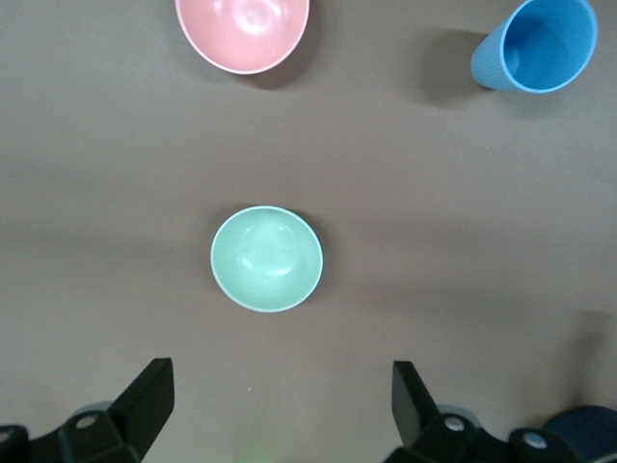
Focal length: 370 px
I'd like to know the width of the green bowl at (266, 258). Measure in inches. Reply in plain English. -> Something like 5.5 inches.
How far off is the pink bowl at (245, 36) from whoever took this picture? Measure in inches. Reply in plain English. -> It's roughly 16.5 inches from the lens.
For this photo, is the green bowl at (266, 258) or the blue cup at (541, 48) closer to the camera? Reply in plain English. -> The blue cup is closer.
